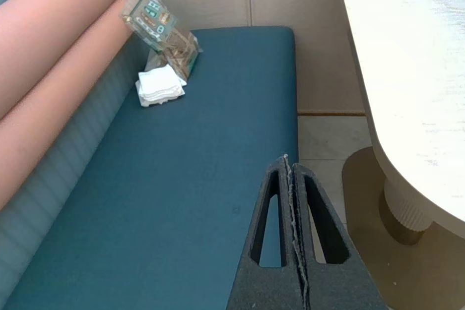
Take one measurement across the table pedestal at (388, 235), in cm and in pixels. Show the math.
True span ≈ 57.9 cm
Edge pixels: (344, 191), (461, 307)
Apparent span = √((461 − 344)² + (307 − 191)²) = 165 px
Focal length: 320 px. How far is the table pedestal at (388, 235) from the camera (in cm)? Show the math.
Depth = focal length × true span / apparent span = 320 × 57.9 / 165 = 112.3 cm
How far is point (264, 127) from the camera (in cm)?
93.4
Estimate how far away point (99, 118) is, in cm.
95.2
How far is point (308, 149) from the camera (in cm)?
165.4
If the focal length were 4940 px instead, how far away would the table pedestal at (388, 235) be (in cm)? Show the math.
Depth = focal length × true span / apparent span = 4940 × 57.9 / 165 = 1733.5 cm
